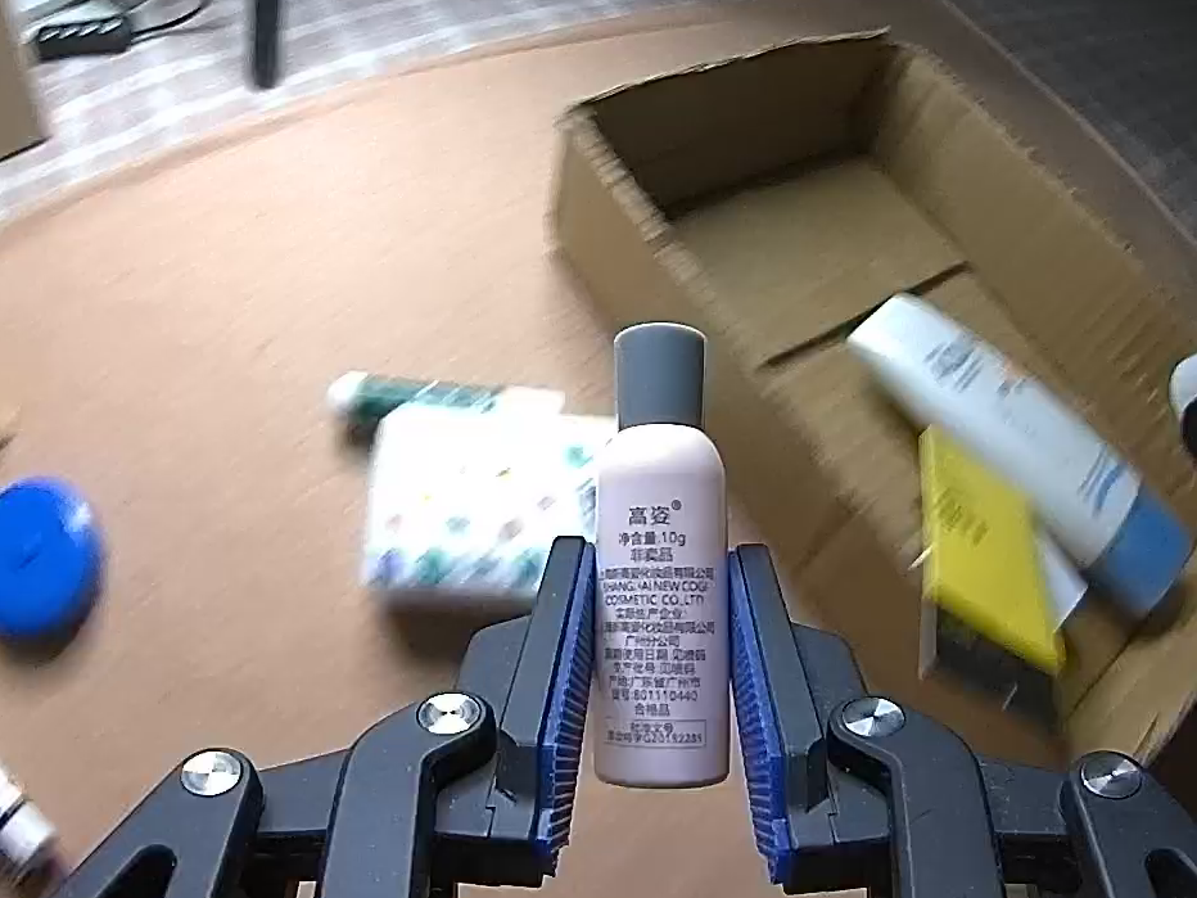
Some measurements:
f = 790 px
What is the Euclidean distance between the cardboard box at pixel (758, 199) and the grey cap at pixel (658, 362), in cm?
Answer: 21.3
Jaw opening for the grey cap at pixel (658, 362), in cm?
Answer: 1.4
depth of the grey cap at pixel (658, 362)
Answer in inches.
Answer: 4.9
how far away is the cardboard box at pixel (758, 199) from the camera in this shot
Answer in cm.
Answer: 32.3
